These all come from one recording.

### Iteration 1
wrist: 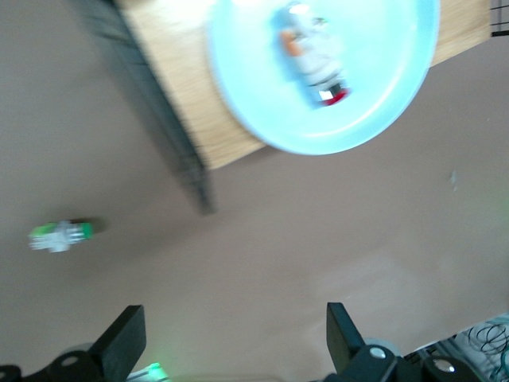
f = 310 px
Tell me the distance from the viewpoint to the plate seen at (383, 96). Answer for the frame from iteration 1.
0.282 meters

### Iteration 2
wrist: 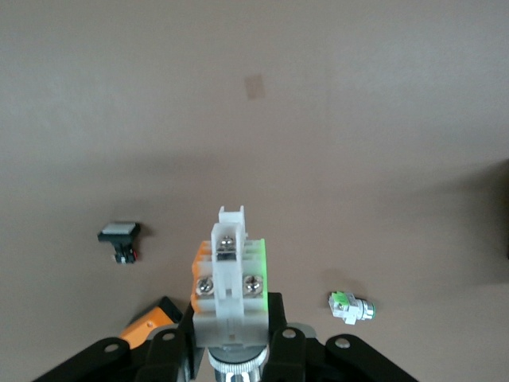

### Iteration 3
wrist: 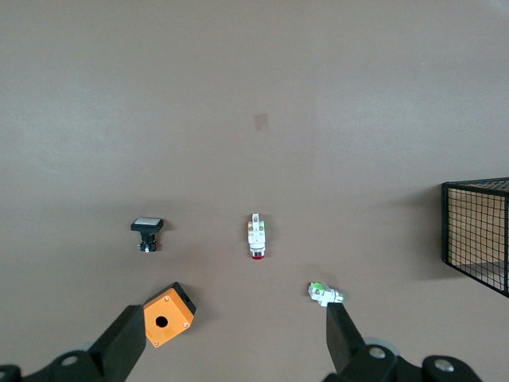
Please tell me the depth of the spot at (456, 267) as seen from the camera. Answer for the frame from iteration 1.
0.630 meters
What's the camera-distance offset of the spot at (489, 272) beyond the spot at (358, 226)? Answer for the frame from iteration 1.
0.112 meters
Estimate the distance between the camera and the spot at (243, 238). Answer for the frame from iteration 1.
0.509 meters
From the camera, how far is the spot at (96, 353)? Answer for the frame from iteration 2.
0.105 meters
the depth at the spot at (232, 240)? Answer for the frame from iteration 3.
0.589 meters
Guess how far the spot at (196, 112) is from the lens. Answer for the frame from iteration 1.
0.263 meters
